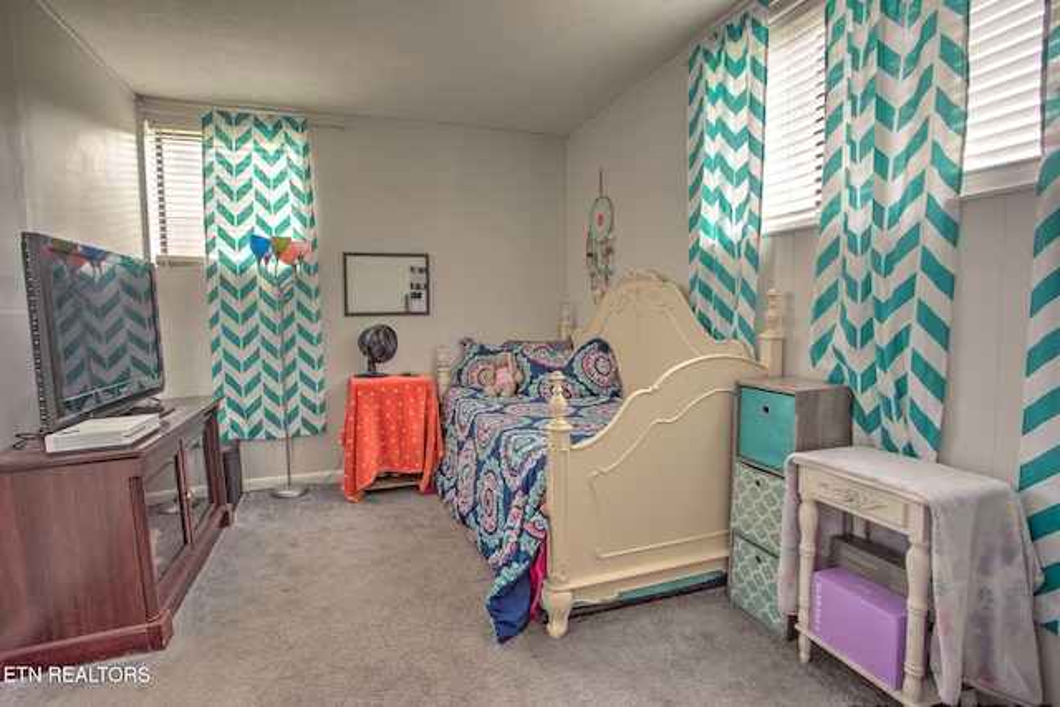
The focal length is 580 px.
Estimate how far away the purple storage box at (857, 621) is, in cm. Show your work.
Edges: (814, 572), (900, 689)
Physical span ≈ 42.6 cm
Span in pixels = sqrt((900 - 814)^2 + (689 - 572)^2) = 145 px
Depth = focal length * physical span / span in pixels = 580 * 42.6 / 145 = 170.4 cm
